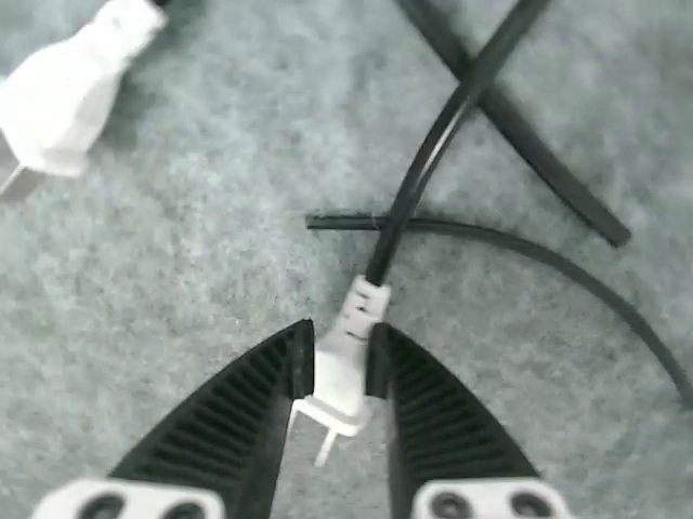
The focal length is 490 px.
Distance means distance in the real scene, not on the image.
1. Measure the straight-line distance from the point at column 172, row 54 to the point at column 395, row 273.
0.072 m
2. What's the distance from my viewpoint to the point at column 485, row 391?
0.142 m
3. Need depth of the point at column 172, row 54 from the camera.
0.106 m
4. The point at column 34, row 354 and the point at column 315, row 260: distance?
0.083 m
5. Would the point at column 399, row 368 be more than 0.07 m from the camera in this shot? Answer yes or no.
yes
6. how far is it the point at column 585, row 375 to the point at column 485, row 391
0.028 m
